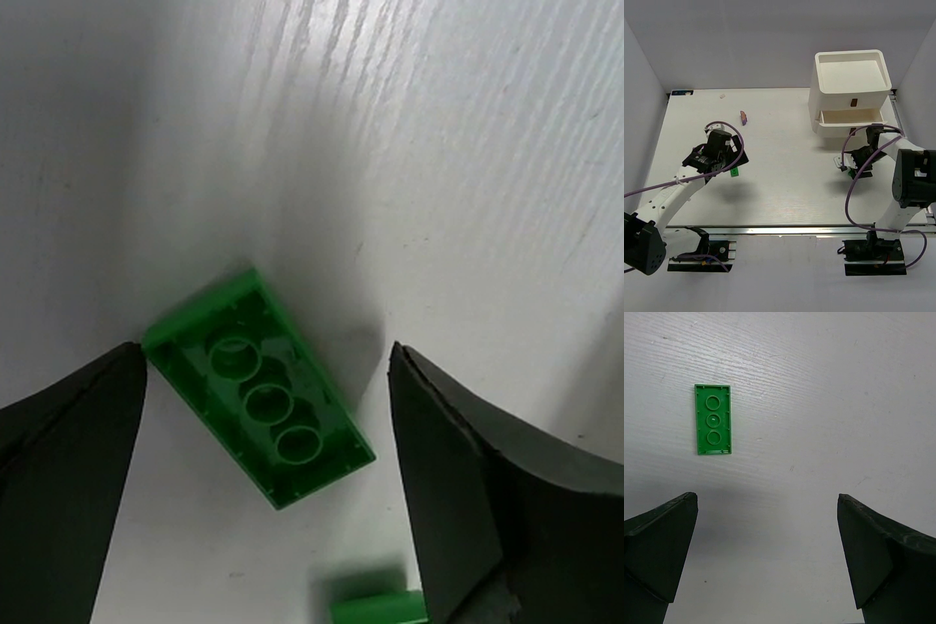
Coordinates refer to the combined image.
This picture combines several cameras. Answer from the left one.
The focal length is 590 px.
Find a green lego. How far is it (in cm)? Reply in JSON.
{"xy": [258, 425], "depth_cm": 15.3}
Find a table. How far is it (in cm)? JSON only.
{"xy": [515, 104], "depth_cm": 13.3}
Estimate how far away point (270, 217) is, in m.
0.138
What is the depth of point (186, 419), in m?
0.160
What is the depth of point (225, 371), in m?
0.146
